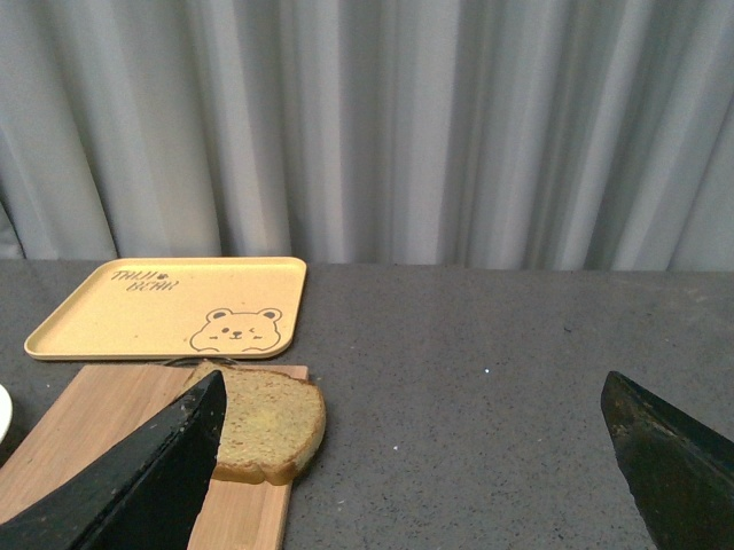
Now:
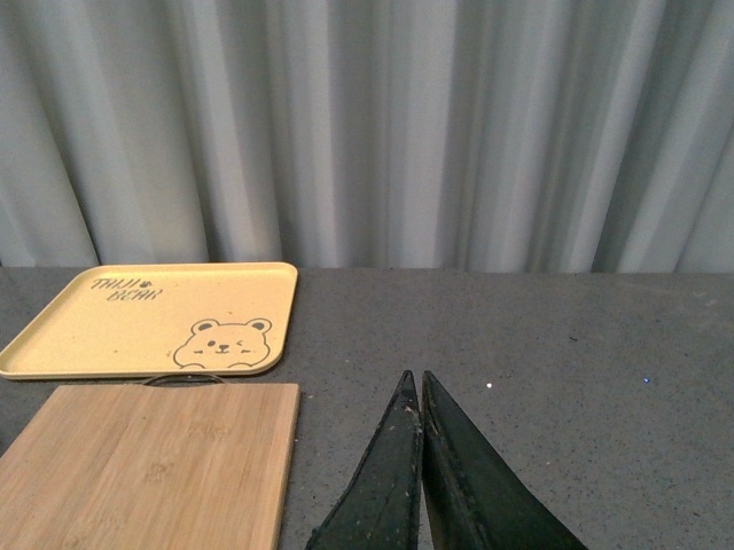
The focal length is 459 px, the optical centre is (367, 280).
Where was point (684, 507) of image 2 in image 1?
hidden
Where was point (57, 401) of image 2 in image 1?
[84, 379]
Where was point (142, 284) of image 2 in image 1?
[159, 276]
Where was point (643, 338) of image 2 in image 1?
[635, 330]
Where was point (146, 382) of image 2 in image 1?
[165, 363]
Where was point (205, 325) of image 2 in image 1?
[220, 314]
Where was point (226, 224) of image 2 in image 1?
[239, 220]
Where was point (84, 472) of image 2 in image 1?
[111, 440]
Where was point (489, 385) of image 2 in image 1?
[486, 370]
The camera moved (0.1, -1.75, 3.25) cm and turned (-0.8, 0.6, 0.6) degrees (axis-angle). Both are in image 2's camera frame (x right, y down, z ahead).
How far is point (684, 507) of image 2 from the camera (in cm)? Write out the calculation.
In image 1: hidden, so can't triangulate
Depth by eye ≈ 35.7 cm
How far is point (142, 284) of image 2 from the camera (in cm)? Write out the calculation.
In image 1: (159, 276)
Lens distortion: small
Corrected for the turn = (159, 276) rotated by (0.8, -0.6, -0.6) degrees = (153, 272)
Shift in y = 272 - 284 = -12 px
Pixels from centre = 272 - 280 = -8 px
Depth = (focal length × move down - pixels from centre × move ahead) / shift = (459 × (-1.75) - (-8) × 3.25) / (-12) = (-803.25 - (-26)) / (-12) = -777.25 / (-12) = 64.8 cm
